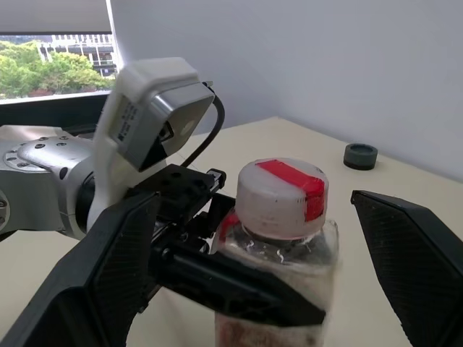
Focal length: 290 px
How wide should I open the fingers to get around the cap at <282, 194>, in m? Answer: ~0.034 m
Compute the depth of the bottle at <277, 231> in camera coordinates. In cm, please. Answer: ~10.6 cm
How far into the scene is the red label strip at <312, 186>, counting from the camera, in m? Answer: ~0.104 m
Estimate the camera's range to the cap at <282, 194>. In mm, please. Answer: ~100 mm
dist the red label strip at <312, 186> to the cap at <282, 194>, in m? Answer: ~0.013 m
